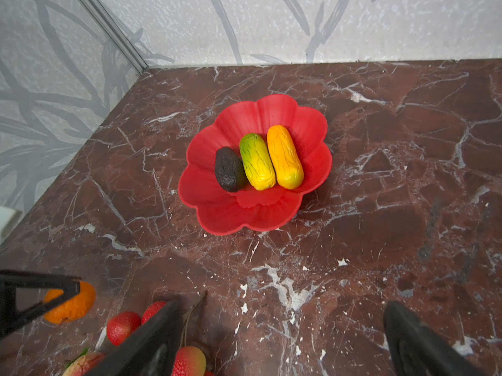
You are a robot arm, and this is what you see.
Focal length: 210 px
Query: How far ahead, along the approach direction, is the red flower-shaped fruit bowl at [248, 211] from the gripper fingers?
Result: Approx. 0.229m
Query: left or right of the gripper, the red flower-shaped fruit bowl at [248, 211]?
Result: Left
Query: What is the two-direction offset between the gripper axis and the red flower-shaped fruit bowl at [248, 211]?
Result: Left: 0.049m, down: 0.098m
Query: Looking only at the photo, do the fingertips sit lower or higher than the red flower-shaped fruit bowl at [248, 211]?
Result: Lower
